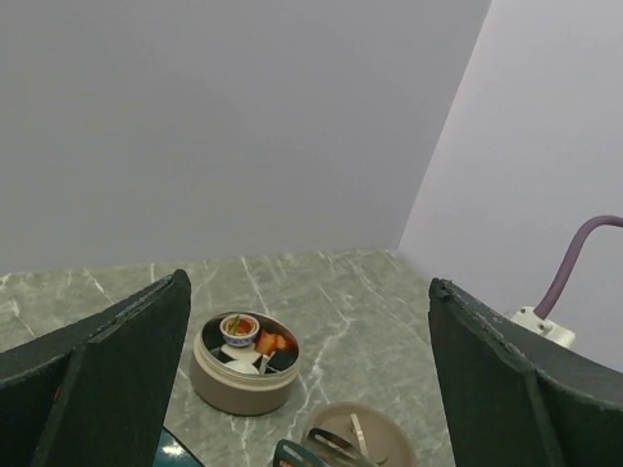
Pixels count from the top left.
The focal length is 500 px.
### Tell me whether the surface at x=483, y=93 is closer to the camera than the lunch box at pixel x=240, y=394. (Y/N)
N.

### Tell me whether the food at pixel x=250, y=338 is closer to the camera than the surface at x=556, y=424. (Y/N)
N.

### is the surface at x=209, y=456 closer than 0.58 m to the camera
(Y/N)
Y.

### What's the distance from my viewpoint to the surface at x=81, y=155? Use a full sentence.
Along the camera's viewing axis, the surface at x=81, y=155 is 61 cm out.

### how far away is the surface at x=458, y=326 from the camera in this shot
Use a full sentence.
The distance from the camera to the surface at x=458, y=326 is 12 cm.

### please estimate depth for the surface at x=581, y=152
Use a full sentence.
The distance between the lens and the surface at x=581, y=152 is 75 cm.

